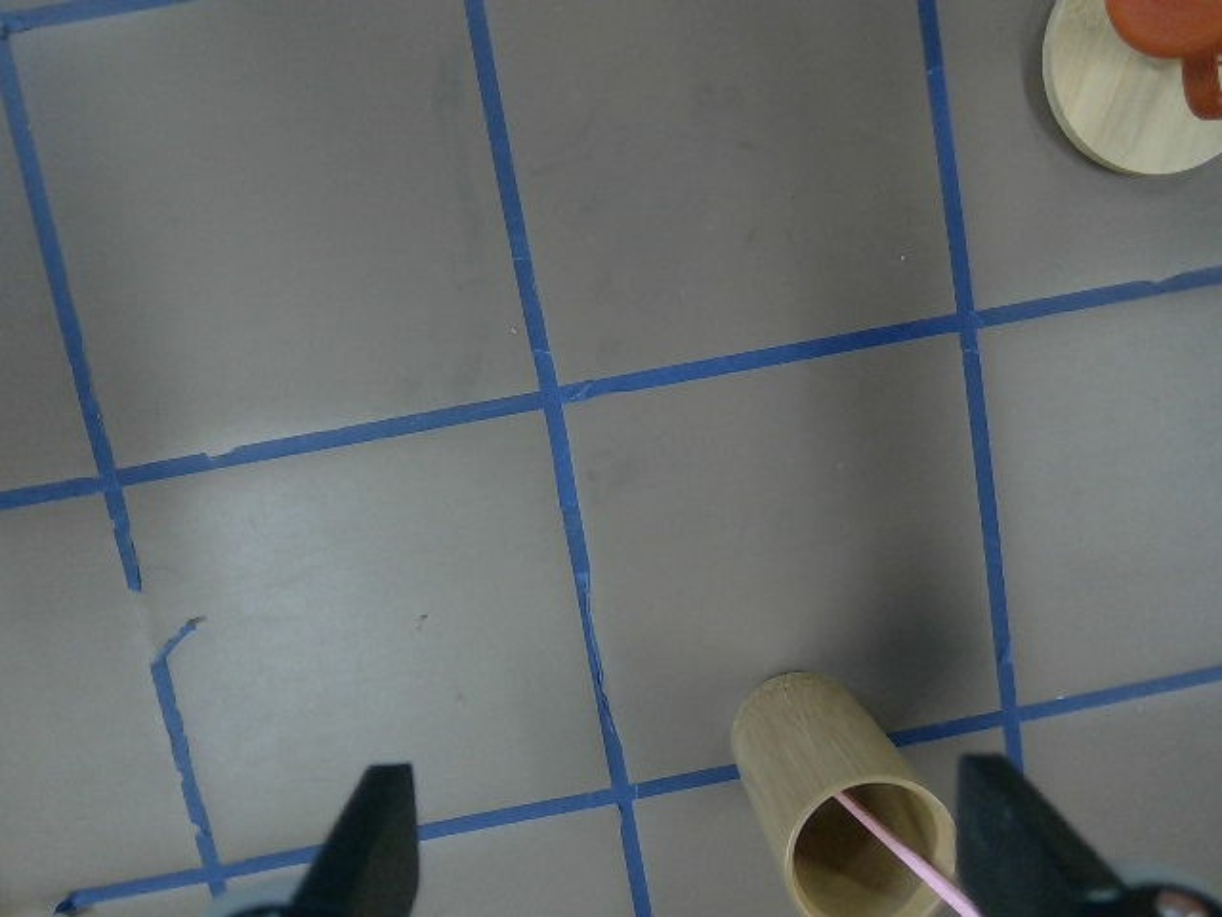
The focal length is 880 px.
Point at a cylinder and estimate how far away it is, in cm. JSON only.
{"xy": [808, 746], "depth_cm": 44.1}
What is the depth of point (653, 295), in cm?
48.8
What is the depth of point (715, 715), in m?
0.52
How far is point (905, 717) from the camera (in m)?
0.53
